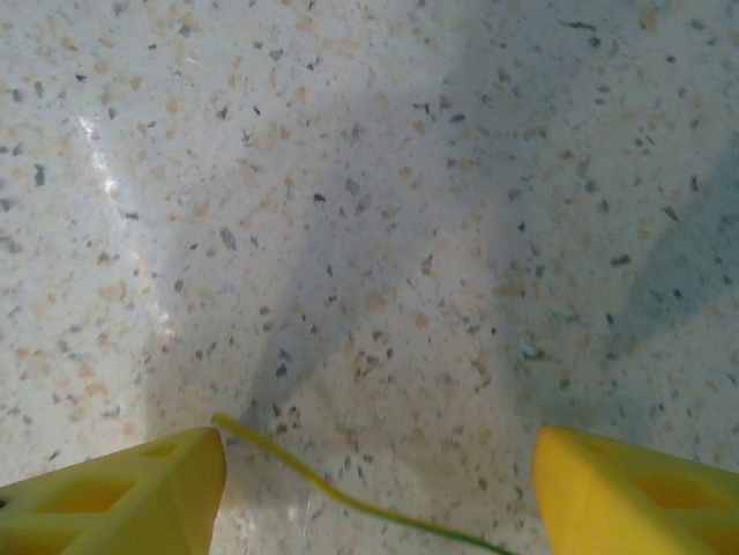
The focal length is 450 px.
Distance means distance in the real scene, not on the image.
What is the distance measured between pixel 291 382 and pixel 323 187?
4.1cm

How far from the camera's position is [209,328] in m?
0.092

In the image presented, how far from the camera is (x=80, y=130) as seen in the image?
0.281 feet

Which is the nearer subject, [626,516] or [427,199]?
[626,516]

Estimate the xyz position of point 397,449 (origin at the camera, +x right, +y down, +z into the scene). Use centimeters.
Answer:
(0.6, 3.6, 9.8)

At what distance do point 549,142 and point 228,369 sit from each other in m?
0.080

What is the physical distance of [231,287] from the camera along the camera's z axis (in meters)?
0.091

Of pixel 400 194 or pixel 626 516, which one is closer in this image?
pixel 626 516

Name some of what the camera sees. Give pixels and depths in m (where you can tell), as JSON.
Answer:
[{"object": "yellowish cable", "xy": [331, 491]}, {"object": "table", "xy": [370, 174], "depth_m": 0.090}]

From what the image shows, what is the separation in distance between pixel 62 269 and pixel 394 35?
80 mm

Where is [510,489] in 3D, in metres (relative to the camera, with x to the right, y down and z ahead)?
(0.031, 0.047, 0.101)

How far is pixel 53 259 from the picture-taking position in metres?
0.089

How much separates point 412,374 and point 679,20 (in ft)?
0.293

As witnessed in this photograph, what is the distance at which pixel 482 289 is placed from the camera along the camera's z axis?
9.4 centimetres

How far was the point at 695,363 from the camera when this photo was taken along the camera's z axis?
0.326ft

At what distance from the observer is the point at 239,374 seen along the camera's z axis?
9.4 cm

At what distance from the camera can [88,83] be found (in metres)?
0.085
